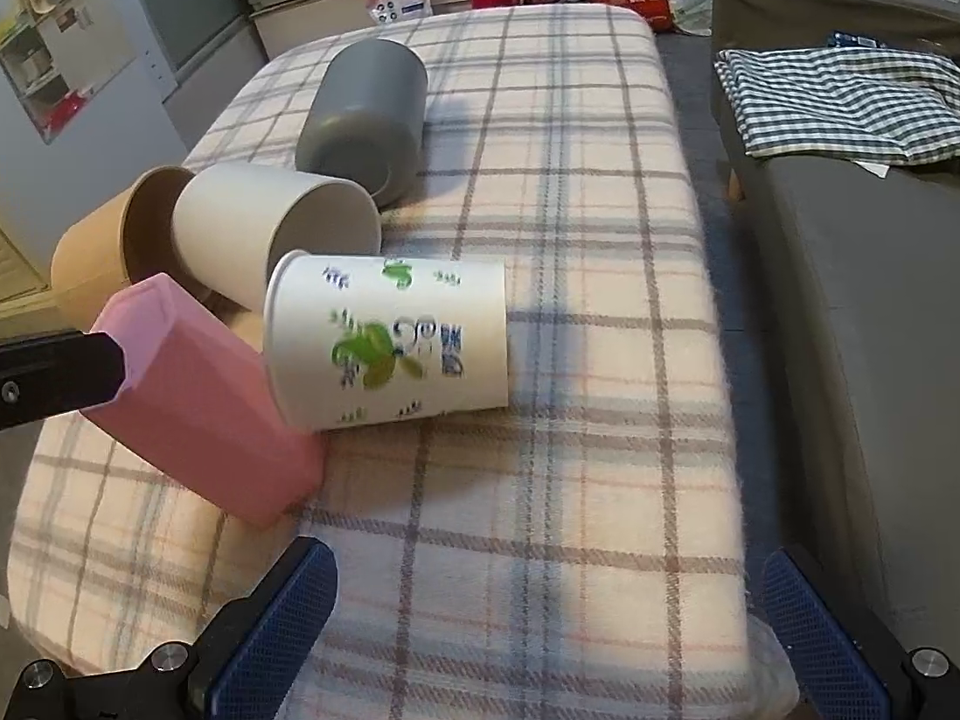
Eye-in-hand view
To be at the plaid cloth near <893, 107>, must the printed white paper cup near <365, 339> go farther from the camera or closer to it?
farther
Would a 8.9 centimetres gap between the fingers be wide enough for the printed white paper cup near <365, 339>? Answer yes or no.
yes
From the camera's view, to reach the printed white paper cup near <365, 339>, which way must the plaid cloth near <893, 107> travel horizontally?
left
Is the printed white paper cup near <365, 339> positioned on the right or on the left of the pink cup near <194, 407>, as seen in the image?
right
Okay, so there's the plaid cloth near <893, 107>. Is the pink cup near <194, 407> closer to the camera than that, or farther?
closer
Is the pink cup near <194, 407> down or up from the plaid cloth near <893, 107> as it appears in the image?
down
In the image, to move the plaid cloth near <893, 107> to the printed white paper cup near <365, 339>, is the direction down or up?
down
